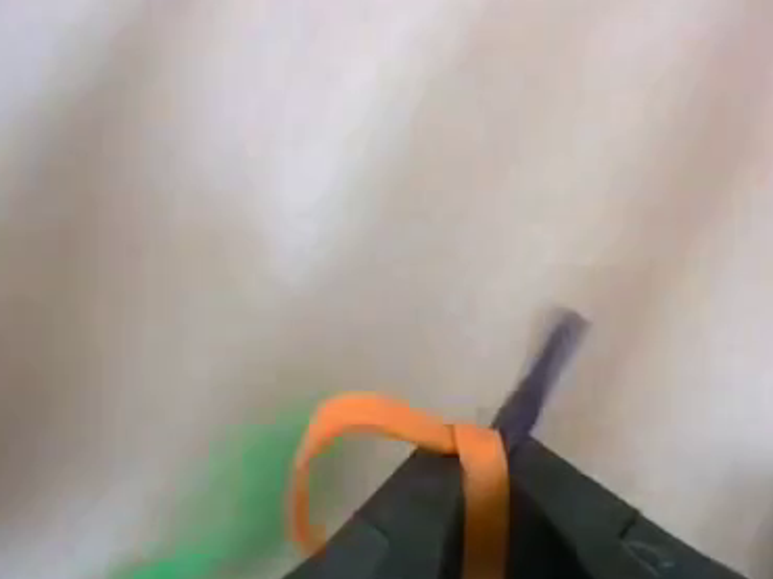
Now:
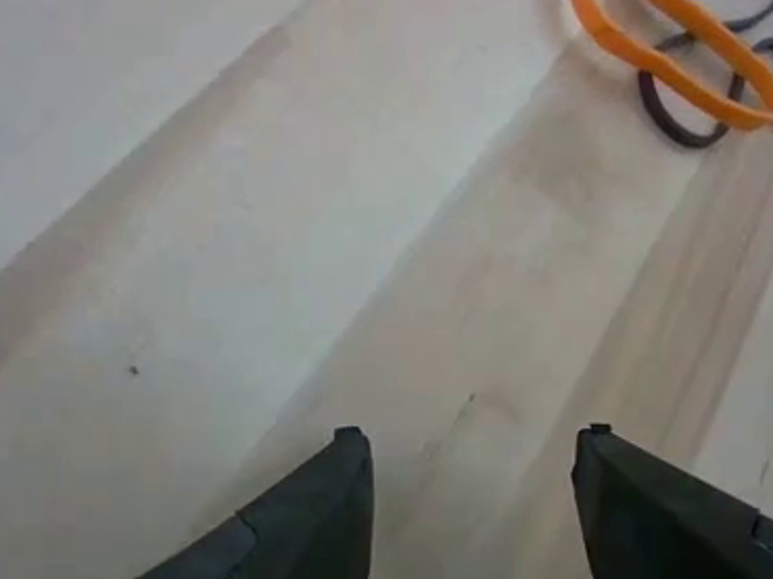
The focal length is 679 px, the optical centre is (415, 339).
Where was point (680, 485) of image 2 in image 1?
on the gripper
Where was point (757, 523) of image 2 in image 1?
on the gripper
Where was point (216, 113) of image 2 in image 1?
out of view
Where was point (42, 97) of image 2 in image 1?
out of view
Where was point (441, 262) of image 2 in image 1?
out of view
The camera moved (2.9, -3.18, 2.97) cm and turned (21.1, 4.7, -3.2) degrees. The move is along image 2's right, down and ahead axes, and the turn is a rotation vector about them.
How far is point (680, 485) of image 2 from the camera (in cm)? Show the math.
Same point in image 1: it moves with the camera, so can't triangulate
Estimated depth ≈ 8.3 cm
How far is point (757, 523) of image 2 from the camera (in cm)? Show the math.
Same point in image 1: it moves with the camera, so can't triangulate
Estimated depth ≈ 7.3 cm
